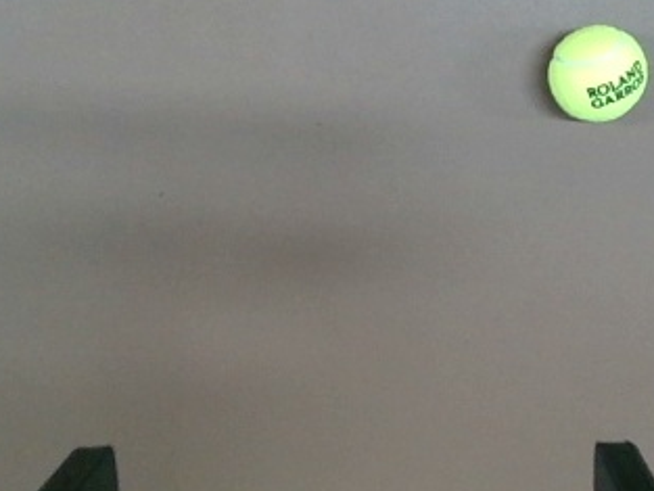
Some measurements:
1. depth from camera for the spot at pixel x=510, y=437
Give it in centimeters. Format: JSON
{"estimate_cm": 67.5}
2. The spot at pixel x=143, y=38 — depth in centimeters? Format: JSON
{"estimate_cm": 61.8}
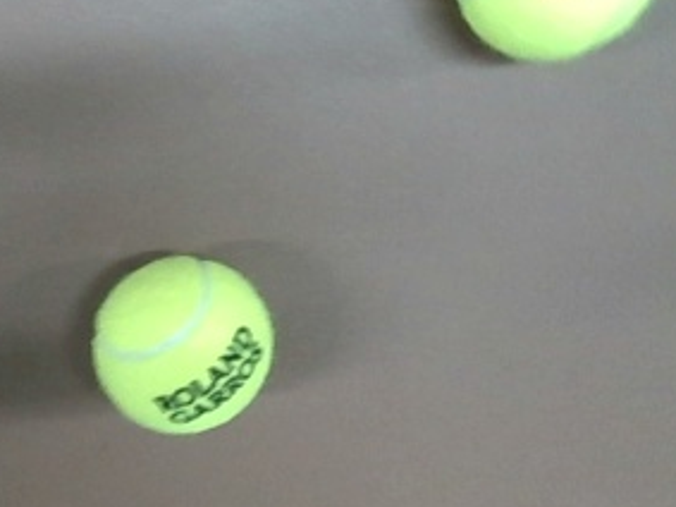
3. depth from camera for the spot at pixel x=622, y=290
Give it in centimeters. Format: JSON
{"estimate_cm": 41.9}
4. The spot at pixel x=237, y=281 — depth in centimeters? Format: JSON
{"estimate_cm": 34.7}
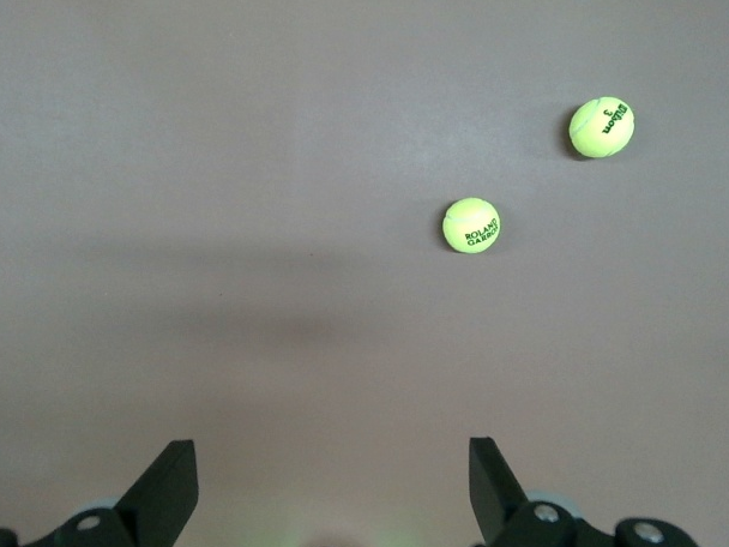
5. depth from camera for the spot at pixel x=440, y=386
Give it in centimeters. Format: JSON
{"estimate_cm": 65.2}
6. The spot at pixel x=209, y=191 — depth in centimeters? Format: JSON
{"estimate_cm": 61.1}
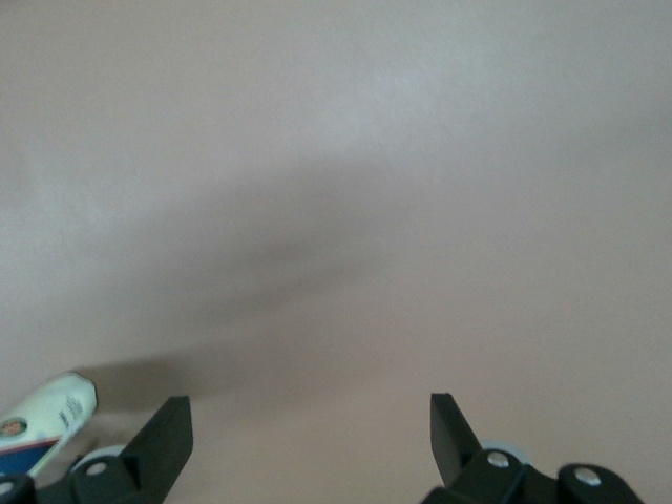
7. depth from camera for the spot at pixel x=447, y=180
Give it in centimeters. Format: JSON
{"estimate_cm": 49.2}
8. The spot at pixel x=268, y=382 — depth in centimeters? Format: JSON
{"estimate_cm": 56.5}
